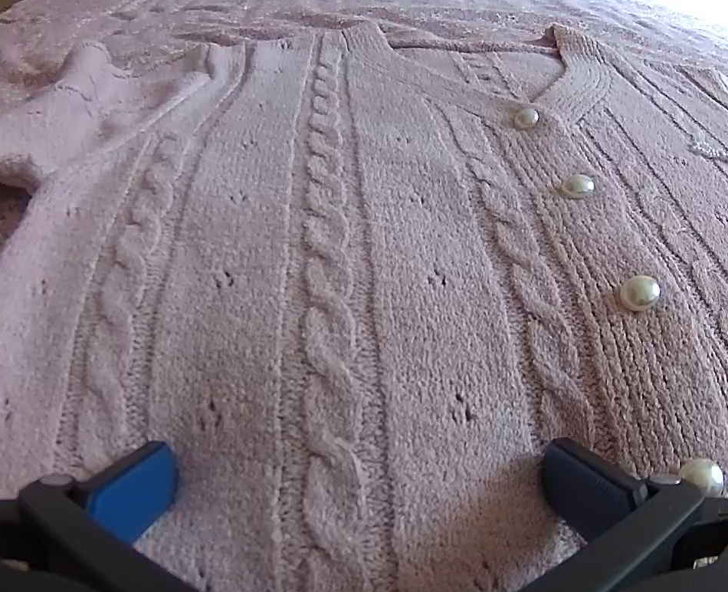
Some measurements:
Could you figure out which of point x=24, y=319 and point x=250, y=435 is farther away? point x=24, y=319
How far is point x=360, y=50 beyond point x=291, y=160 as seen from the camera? around 12.5 cm
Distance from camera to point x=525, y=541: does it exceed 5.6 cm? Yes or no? yes
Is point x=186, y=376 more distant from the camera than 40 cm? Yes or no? no
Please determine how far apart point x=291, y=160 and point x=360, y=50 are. around 17.0 cm
